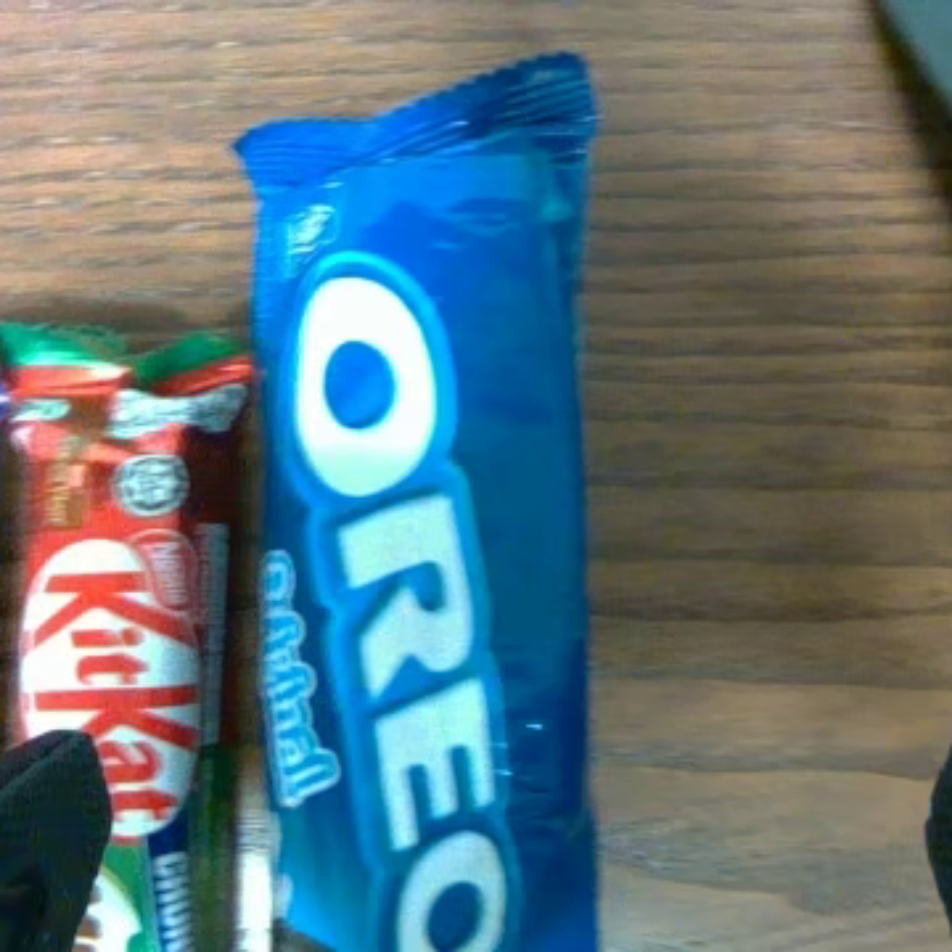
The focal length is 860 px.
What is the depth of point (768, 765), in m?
0.144
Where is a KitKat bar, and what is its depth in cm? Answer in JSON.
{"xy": [125, 435], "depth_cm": 12.5}
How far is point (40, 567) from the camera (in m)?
0.120
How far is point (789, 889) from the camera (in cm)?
14.2
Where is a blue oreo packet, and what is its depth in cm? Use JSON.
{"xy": [419, 220], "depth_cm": 11.2}
